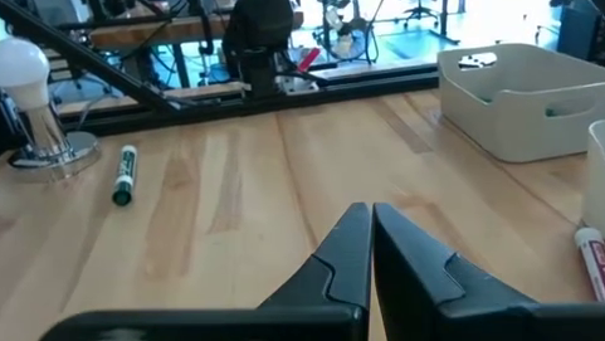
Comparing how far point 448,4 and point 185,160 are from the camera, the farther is point 448,4.
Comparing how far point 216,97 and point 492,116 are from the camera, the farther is point 216,97.
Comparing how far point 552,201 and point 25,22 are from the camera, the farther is point 25,22.
